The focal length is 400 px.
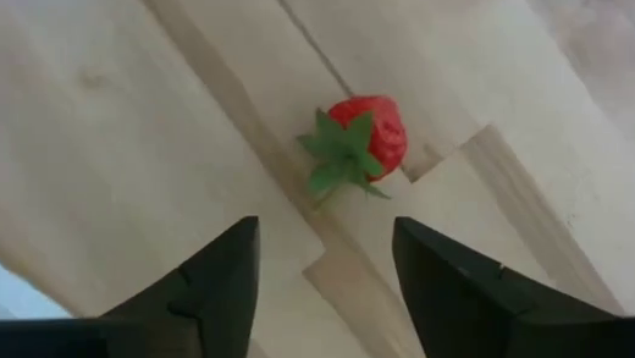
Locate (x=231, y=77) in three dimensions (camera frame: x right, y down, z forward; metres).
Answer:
(-0.034, -0.040, 0.153)

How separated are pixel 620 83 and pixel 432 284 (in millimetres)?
155

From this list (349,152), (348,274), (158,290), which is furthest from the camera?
(348,274)

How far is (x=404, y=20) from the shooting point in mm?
162

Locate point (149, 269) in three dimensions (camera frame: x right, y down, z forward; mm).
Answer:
(-65, 35, 151)

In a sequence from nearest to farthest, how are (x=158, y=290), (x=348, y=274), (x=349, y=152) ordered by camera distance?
(x=158, y=290) → (x=349, y=152) → (x=348, y=274)

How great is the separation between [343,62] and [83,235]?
4.77 inches

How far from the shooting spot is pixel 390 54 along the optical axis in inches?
6.38

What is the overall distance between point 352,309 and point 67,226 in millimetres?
115

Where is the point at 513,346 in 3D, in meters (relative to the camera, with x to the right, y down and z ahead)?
(0.030, 0.026, 0.062)

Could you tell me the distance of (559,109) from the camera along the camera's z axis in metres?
0.174

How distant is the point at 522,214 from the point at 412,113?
6.4cm

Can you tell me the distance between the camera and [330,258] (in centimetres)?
16.1

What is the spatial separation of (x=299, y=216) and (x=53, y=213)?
9.4cm

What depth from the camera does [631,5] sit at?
6.98 inches

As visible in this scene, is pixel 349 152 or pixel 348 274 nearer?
pixel 349 152

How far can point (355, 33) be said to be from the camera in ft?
0.524

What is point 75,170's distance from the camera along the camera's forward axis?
0.481 ft

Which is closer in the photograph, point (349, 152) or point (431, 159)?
point (349, 152)

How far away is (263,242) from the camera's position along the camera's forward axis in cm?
15.7

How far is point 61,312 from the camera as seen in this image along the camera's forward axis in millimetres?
145

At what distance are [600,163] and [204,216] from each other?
0.558 feet

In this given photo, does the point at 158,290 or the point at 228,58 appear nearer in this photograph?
the point at 158,290
